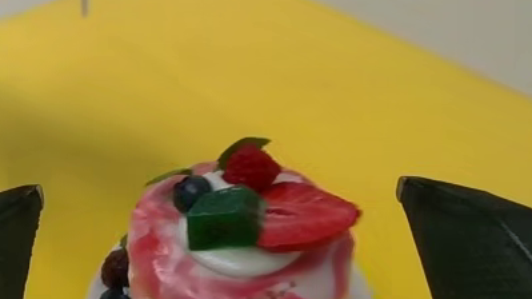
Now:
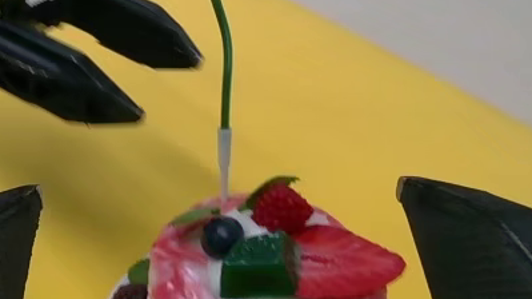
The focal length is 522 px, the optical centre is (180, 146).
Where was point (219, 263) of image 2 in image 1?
[185, 216]
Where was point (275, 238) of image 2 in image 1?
[237, 190]
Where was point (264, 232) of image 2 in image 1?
[229, 187]
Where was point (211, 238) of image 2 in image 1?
[181, 194]
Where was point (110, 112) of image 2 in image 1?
moved
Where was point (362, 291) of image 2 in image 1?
[319, 239]
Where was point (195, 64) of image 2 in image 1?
moved
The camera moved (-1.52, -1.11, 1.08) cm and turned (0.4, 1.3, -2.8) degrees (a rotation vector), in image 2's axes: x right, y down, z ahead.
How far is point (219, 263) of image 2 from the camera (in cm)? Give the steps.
Same point in image 1: (185, 216)
Lens distortion: small
Without the rotation = (185, 216) rotated by (-0.4, -1.3, 2.8) degrees = (170, 220)
Shift in x = 170 - 219 = -49 px
Pixels from centre = 170 - 180 = -10 px
Depth = (focal length * move right - pixels from centre * move ahead) / shift = (522 * (-1.52) - (-10) * 1.08) / (-49) = (-793.44 - (-10.8)) / (-49) = -782.64 / (-49) = 16.0 cm
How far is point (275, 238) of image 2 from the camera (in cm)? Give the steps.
Same point in image 1: (237, 190)
Lens distortion: small
Without the rotation = (237, 190) rotated by (-0.4, -1.3, 2.8) degrees = (223, 196)
Shift in x = 223 - 275 = -52 px
Pixels from centre = 223 - 180 = 43 px
Depth = (focal length * move right - pixels from centre * move ahead) / shift = (522 * (-1.52) - 43 * 1.08) / (-52) = (-793.44 - 46.44) / (-52) = -839.88 / (-52) = 16.2 cm
